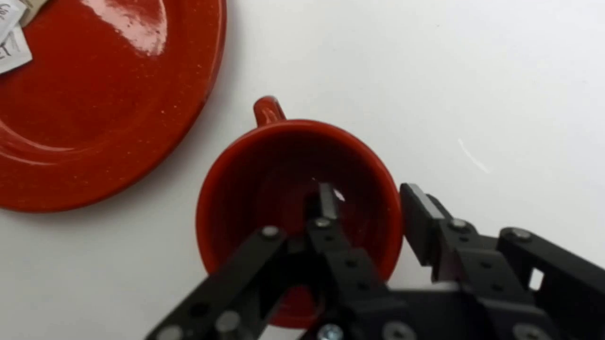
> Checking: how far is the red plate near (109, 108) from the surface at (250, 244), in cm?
20.0 centimetres
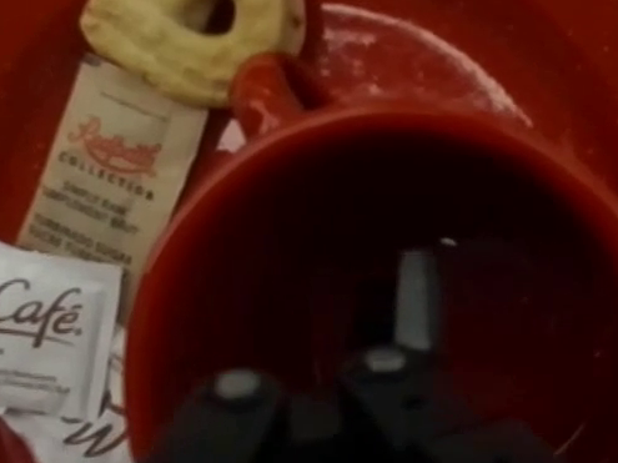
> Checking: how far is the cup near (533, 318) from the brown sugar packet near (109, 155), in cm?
11.9 centimetres
